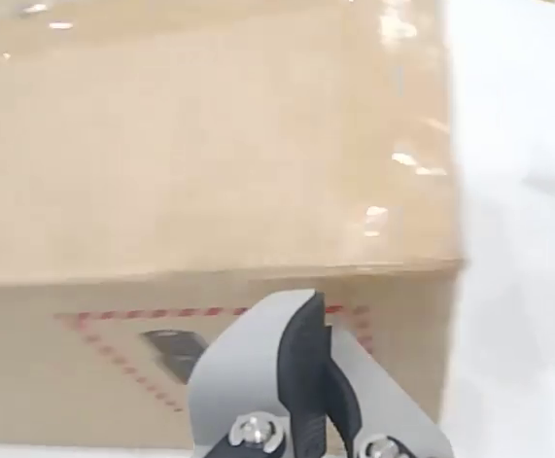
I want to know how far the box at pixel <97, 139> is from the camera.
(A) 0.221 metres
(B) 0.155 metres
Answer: B
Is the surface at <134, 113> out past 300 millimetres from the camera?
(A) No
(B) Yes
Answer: A
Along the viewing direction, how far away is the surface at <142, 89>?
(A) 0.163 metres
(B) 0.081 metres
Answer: A
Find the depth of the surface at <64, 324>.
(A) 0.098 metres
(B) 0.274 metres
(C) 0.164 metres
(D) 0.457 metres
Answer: C
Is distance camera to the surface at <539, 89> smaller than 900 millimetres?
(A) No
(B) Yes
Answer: B
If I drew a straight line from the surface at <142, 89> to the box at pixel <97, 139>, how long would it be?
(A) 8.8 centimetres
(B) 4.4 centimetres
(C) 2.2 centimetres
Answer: C
